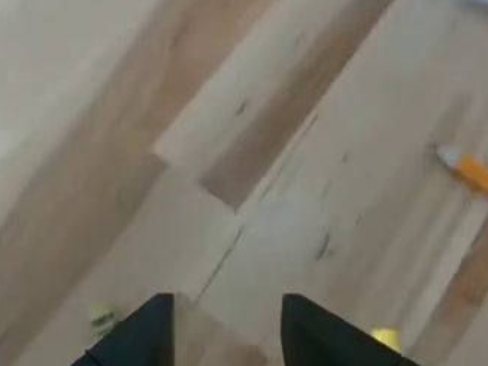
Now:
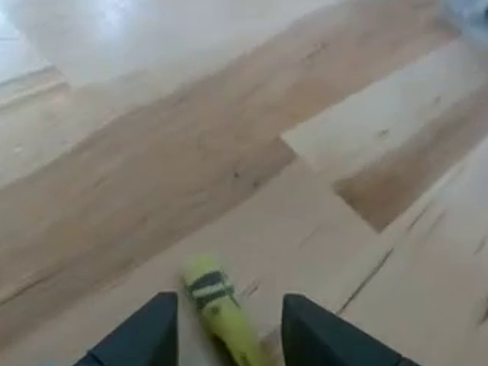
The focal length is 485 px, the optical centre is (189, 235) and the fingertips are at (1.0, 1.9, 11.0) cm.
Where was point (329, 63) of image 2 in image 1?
[195, 39]
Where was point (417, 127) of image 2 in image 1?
[277, 83]
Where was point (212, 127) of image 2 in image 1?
[96, 163]
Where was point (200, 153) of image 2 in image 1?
[92, 192]
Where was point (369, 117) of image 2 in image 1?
[230, 92]
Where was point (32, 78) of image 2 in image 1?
out of view
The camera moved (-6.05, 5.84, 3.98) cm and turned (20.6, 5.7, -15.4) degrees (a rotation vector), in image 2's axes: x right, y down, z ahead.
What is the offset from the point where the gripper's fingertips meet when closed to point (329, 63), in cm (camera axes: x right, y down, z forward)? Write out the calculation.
Match in image 1: (195, 39)
Lens distortion: small
Without the rotation = (195, 39) rotated by (-20.6, -5.7, 15.4) degrees = (174, 223)
Shift in y = 223 - 63 = 160 px
Pixels from centre = 223 - 235 = -12 px
Depth = (focal length * move down - pixels from centre * move ahead) / shift = (485 * 5.84 - (-12) * 3.98) / 160 = (2832.4 - (-47.76)) / 160 = 2880.16 / 160 = 18.0 cm
Right of the camera = (x - centre x) * depth / focal length = (329 - 189) * 18.0 / 485 = 5.2 cm
Down from the camera = (y - centre y) * depth / focal length = (63 - 235) * 18.0 / 485 = -6.4 cm
Offset = (right, down, depth) - fingertips = (5.2, -6.4, 18.0) - (1.0, 1.9, 11.0) = (4.2, -8.3, 7.0) cm
Between the fingers? no
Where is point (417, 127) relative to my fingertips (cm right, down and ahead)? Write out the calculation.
Match in image 1: (277, 83)
Lens distortion: small
Without the rotation = (277, 83) rotated by (-20.6, -5.7, 15.4) degrees = (238, 282)
Shift in x = 238 - 417 = -179 px
Pixels from centre = 238 - 189 = 49 px
Depth = (focal length * move right - pixels from centre * move ahead) / shift = (485 * (-6.05) - 49 * 3.98) / (-179) = (-2934.25 - 195.02) / (-179) = -3129.27 / (-179) = 17.5 cm
Right of the camera = (x - centre x) * depth / focal length = (417 - 189) * 17.5 / 485 = 8.2 cm
Down from the camera = (y - centre y) * depth / focal length = (127 - 235) * 17.5 / 485 = -3.9 cm
Offset = (right, down, depth) - fingertips = (8.2, -3.9, 17.5) - (1.0, 1.9, 11.0) = (7.2, -5.8, 6.5) cm
Between the fingers? no
